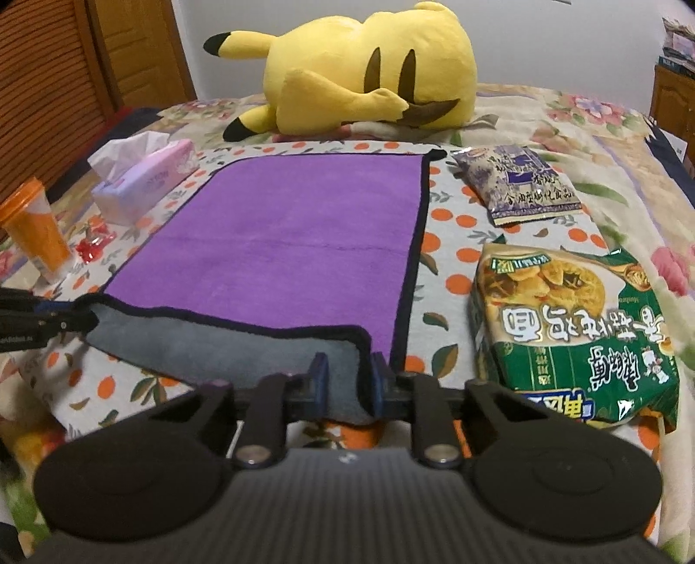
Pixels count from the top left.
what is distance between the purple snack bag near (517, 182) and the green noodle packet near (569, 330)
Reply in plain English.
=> A straight line from the purple snack bag near (517, 182) to the green noodle packet near (569, 330) would be 0.188 m long.
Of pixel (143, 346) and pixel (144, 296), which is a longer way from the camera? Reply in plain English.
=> Of pixel (143, 346) and pixel (144, 296), the more remote from the camera is pixel (144, 296).
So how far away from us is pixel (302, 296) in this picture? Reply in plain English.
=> The depth at pixel (302, 296) is 0.233 m.
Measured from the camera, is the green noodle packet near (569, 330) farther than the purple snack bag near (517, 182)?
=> no
